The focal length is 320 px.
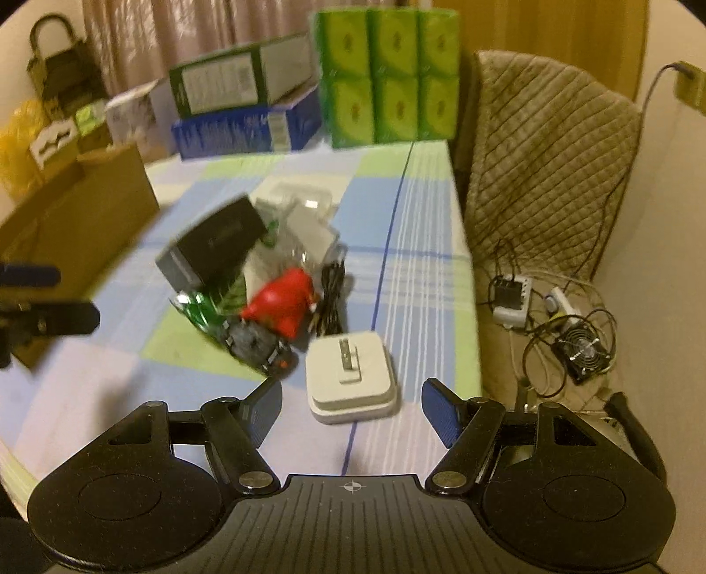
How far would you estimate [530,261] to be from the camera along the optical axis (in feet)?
2.46

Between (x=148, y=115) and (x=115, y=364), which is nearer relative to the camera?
(x=115, y=364)

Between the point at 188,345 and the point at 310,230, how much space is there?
6.47 inches

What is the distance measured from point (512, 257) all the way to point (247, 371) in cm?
70.7

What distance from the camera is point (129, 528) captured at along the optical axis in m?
0.04

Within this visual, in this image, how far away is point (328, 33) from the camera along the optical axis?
0.39 metres

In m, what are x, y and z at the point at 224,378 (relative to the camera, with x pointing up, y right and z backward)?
(-0.062, -0.108, -0.263)

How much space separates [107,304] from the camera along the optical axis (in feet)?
1.10

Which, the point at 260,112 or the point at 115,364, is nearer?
the point at 115,364

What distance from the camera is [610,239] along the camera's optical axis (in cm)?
64.1

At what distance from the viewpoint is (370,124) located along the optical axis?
51.9cm

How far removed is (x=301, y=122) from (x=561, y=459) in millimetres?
618

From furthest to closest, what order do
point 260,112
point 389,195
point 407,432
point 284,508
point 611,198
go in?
point 611,198 → point 260,112 → point 389,195 → point 407,432 → point 284,508

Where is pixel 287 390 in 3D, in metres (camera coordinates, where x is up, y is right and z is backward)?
(-0.067, -0.051, -0.254)

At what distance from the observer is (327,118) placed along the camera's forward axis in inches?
20.19

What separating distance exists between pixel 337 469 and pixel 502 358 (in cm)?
50.6

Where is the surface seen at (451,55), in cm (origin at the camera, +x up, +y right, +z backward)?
(43.5, 17.3, -43.3)

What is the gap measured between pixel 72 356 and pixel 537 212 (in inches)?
35.14

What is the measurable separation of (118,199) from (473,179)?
662mm

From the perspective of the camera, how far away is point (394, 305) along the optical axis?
0.31m

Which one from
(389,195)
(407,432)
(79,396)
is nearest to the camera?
(407,432)

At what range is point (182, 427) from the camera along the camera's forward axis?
0.08m
